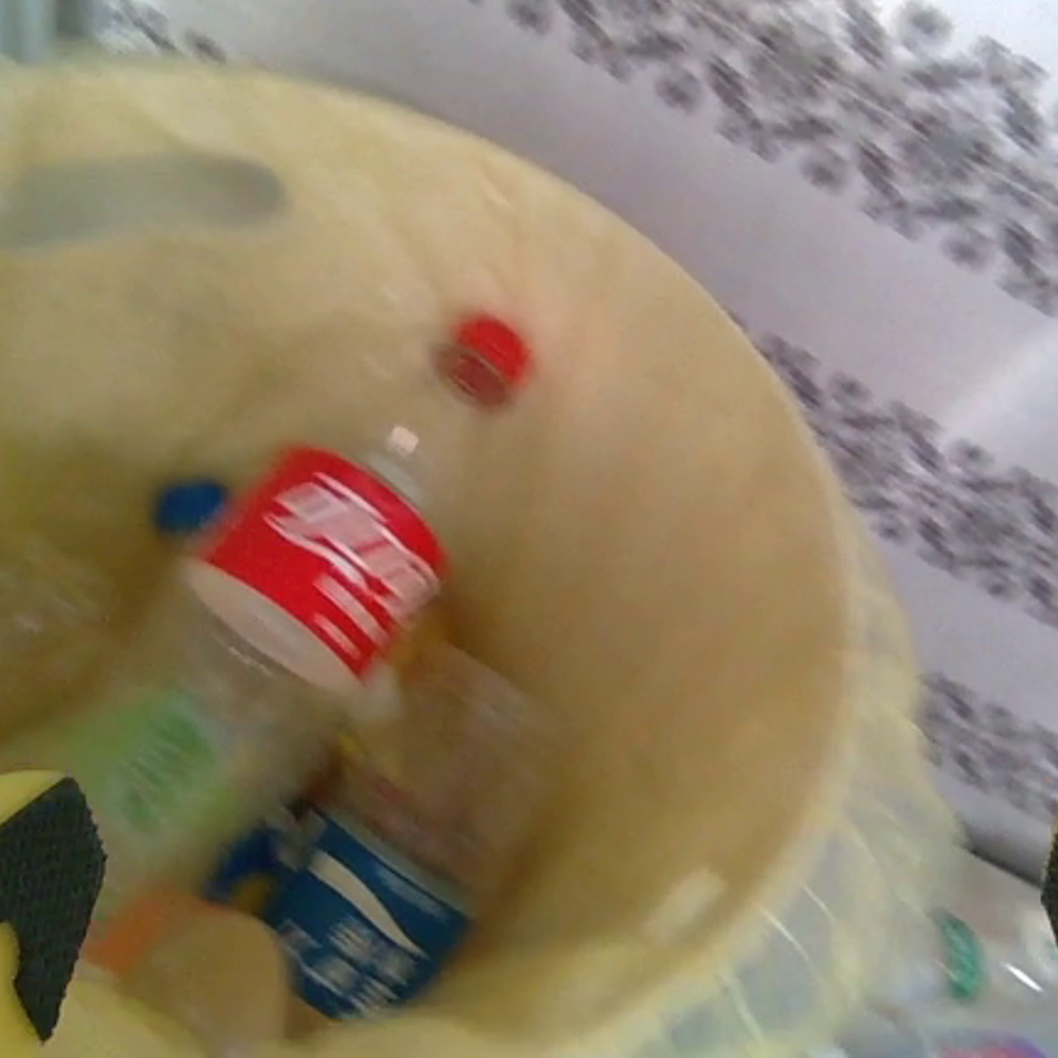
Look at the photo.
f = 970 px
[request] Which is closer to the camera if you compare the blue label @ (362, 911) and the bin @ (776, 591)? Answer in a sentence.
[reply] In the depth comparison of the blue label @ (362, 911) and the bin @ (776, 591), the closer one is the bin.
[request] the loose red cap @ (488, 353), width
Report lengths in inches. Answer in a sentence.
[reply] A gripper closing on the loose red cap @ (488, 353) needs an opening of about 1.1 inches.
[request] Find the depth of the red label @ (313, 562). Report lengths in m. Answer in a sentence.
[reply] The camera is separated from the red label @ (313, 562) by 0.264 metres.
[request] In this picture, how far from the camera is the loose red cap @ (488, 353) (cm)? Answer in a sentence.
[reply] In camera coordinates, the loose red cap @ (488, 353) has a depth of 33.0 centimetres.
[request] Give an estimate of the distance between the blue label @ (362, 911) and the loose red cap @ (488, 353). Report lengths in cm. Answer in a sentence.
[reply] The blue label @ (362, 911) and the loose red cap @ (488, 353) sit about 18.8 centimetres from each other.
